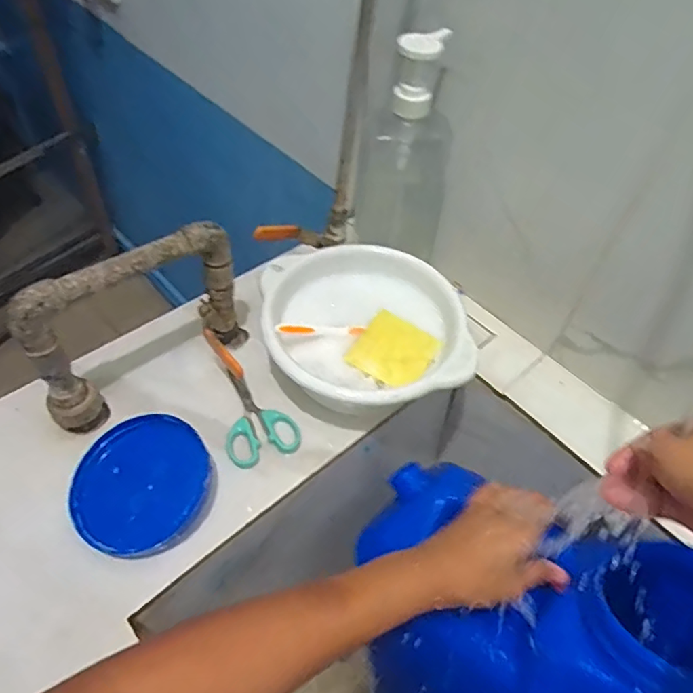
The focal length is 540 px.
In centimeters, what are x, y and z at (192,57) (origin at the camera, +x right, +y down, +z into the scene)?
(-35.9, -67.6, 127.1)

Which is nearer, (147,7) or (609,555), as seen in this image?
(609,555)

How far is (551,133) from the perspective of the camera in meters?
0.489

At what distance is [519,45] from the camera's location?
481 mm

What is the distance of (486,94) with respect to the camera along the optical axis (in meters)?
0.514

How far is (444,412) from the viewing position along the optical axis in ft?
2.258

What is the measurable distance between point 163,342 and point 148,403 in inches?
4.06

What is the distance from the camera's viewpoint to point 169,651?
294 mm

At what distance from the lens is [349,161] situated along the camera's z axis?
1.778 ft

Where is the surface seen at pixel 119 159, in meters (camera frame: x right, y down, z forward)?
(-0.617, -0.506, 1.473)

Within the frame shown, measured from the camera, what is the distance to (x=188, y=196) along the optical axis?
60.47 inches

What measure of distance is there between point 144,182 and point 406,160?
1174 mm

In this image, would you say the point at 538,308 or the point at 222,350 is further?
the point at 538,308

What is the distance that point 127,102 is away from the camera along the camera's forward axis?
1310 millimetres

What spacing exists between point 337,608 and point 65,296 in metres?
0.307

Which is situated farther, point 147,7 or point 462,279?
point 147,7

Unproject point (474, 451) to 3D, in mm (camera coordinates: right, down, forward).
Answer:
(158, 129, 669)

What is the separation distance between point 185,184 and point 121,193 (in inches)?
7.76

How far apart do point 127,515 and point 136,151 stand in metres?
1.232

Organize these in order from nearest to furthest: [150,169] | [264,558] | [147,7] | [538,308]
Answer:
[264,558] < [538,308] < [147,7] < [150,169]

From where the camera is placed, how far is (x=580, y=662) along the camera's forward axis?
0.389 meters

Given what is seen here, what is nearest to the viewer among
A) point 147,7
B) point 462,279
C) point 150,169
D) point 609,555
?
point 609,555

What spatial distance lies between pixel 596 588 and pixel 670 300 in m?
0.257
